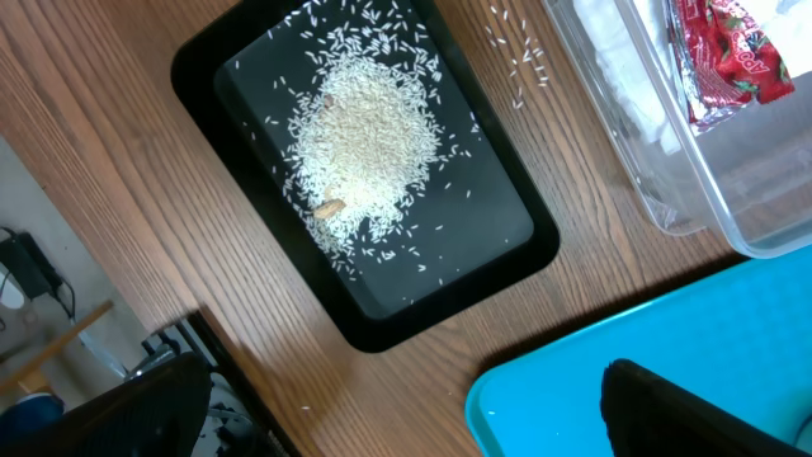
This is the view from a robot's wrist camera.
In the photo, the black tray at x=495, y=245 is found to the right of the gripper.
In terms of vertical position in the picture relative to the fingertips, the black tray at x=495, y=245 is further up.
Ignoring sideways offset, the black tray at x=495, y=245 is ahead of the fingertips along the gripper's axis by 9.3 in.
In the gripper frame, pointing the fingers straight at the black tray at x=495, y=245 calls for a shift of 2.9 in to the right and 3.6 in down.
